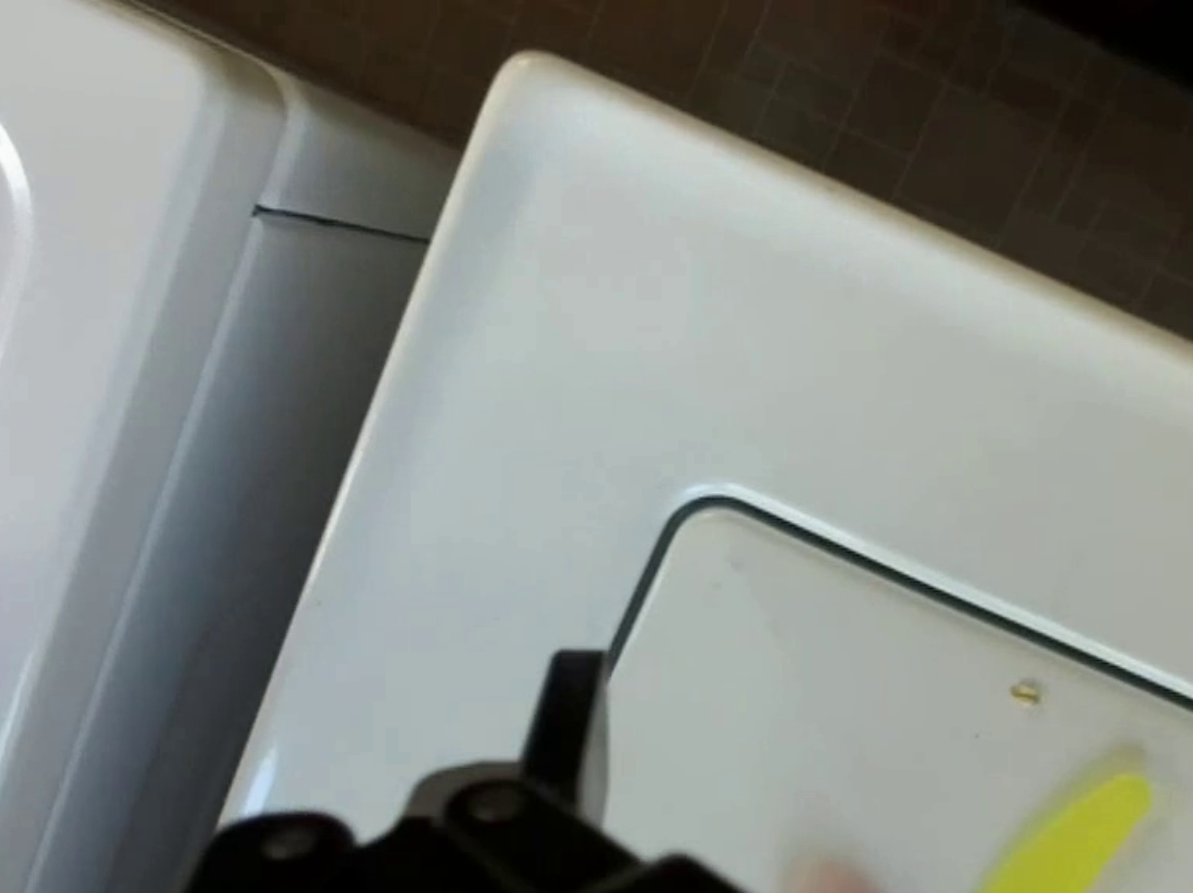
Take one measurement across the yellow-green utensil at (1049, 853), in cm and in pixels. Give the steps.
True span ≈ 2.4 cm
Edge pixels: (1020, 832), (1092, 884)
Span in pixels = √((1092 − 1020)² + (884 − 832)²) = 89 px
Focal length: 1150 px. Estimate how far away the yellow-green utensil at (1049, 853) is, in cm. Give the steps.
Depth = focal length × true span ÷ span in pixels = 1150 × 2.4 ÷ 89 = 31.0 cm
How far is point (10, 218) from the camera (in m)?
0.297
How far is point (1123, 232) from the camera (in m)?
1.139
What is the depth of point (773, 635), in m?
0.299
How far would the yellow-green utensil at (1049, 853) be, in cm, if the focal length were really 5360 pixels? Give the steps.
Depth = focal length × true span ÷ span in pixels = 5360 × 2.4 ÷ 89 = 144.5 cm
